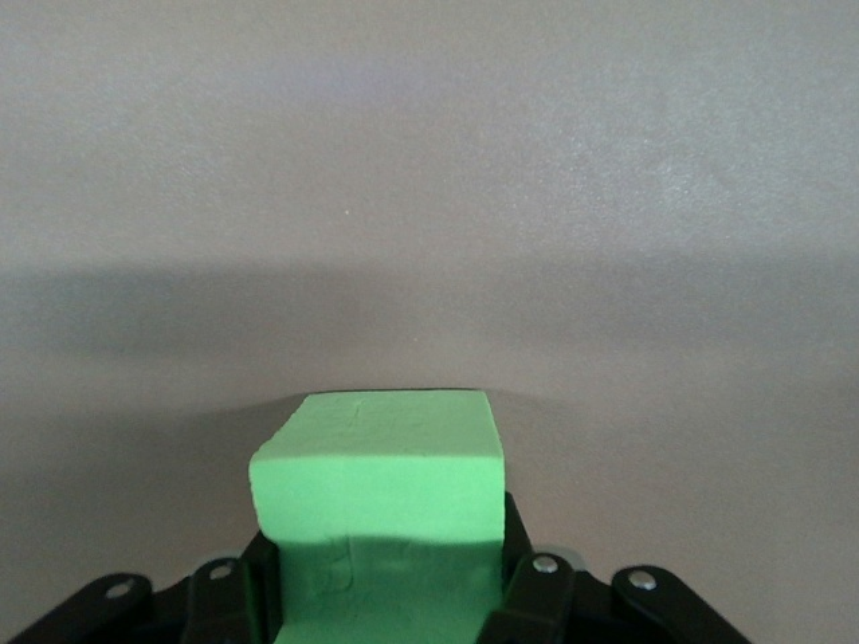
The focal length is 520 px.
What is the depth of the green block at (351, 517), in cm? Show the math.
Physical span ≈ 5.8 cm
Edges: (258, 517), (503, 517)
Span in pixels = 503 - 258 = 245 px
Depth = focal length × physical span / span in pixels = 520 × 5.8 / 245 = 12.3 cm
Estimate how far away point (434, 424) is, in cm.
14.2
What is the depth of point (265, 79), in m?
0.16
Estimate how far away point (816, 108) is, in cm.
16.3
